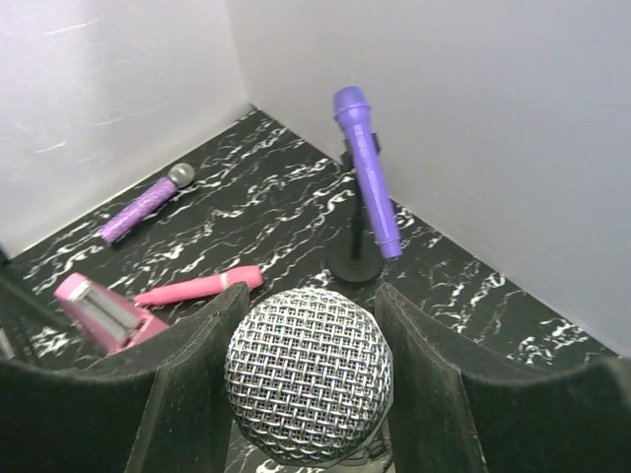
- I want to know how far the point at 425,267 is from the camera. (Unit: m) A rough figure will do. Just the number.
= 0.74
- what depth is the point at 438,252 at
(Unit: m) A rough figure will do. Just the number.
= 0.75
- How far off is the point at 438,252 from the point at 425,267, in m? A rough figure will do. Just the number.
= 0.04
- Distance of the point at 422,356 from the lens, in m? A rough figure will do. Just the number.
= 0.09
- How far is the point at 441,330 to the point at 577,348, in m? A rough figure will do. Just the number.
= 0.68
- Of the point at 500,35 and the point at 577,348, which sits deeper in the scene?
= point at 577,348
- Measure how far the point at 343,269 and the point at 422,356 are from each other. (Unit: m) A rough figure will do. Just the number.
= 0.64
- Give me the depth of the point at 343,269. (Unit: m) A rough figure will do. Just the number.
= 0.72
